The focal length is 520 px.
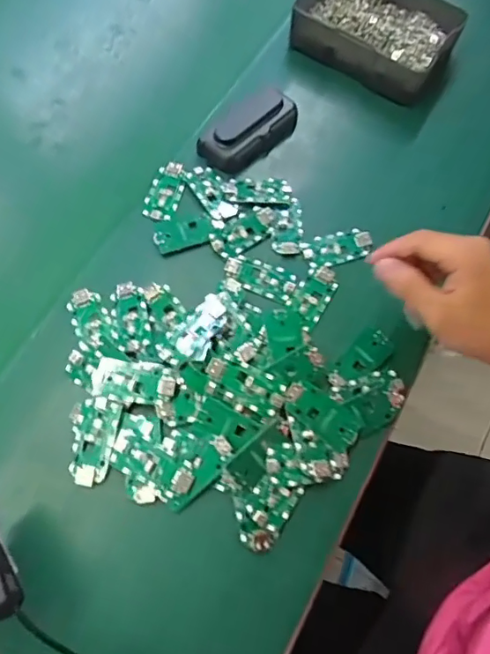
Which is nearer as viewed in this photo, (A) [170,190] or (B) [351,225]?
(A) [170,190]

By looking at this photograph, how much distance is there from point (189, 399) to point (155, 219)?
0.18 meters

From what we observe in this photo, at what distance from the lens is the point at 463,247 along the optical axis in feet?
1.19

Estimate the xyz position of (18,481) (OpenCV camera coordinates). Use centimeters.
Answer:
(-17.8, 12.1, 40.7)

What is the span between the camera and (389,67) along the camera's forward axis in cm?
53.3

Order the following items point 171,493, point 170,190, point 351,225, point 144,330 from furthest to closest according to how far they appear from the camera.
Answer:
point 351,225 > point 170,190 > point 144,330 > point 171,493

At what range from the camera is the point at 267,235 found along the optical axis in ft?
1.56

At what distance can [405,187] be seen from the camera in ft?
2.23

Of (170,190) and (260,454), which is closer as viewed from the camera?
(260,454)

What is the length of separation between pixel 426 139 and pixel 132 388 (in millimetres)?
446

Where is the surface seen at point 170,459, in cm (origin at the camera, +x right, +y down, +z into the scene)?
(-5.6, 10.0, 39.2)

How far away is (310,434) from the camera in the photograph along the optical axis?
0.40 m

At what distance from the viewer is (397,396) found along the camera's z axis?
41.9 centimetres

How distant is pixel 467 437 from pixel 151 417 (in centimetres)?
101.6

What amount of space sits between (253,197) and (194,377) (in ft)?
0.61

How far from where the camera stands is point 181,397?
0.41 metres

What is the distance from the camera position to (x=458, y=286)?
37.0 cm

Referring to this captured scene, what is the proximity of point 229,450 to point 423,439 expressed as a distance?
95.7cm

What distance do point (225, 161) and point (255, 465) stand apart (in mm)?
288

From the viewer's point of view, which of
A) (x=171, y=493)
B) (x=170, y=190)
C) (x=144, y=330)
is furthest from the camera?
(x=170, y=190)

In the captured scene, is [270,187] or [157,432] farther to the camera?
[270,187]

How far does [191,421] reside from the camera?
409mm

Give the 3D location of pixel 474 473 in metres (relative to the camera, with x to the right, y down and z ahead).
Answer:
(0.277, 0.177, 0.619)
